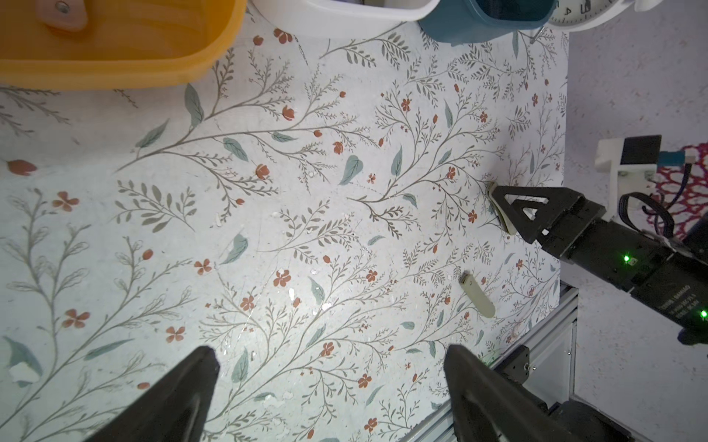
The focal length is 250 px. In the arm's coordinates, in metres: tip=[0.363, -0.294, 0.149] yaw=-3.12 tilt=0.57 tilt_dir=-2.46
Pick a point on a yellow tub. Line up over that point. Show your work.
Yellow tub: at (146, 43)
Going straight down, the gripper lands at: (265, 260)
Offset right in the picture ≈ -0.073 m
Offset up in the picture ≈ 0.152 m
Picture right, in the arm's axes = (cos(yaw), sin(yaw)) = (cos(-3.12), sin(-3.12)) = (-1.000, -0.022)
Picture up, in the arm's axes = (-sin(yaw), cos(yaw)) = (0.022, -1.000)
Move = offset right * picture right + offset up * picture up = -0.073 * (-1.000, -0.022) + 0.152 * (0.022, -1.000) = (0.076, -0.150) m
New position = tip + move = (0.363, -0.294) + (0.076, -0.150) = (0.439, -0.444) m
Length of the move = sqrt(0.076^2 + (-0.150)^2) = 0.168 m
Lined up before moving (within 0.02 m)? 0.168 >= 0.02, so no
